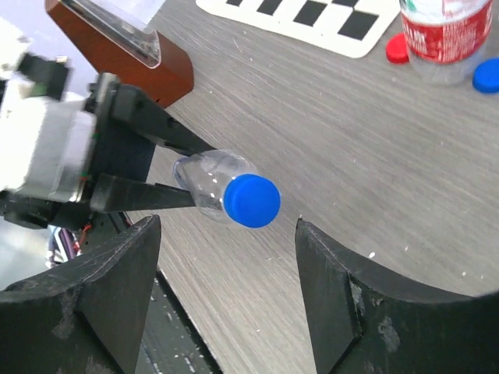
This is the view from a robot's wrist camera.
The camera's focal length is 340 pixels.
If a robot cleared objects in order of distance from the camera, nearest first, would the red cap at (397, 47) be cleared before the blue cap at (252, 198)? no
If the blue cap at (252, 198) were picked up and set down right beside the red cap at (397, 47), would it have moved mostly toward the camera or away from the camera? away from the camera
Which side of the blue cap at (252, 198) is the midpoint between the blue cap at (252, 198) and the red cap at (397, 47), right or left? right
If the image were flipped so that up becomes down, which side of the red cap at (397, 47) would the blue cap at (252, 198) be on, right or left? left
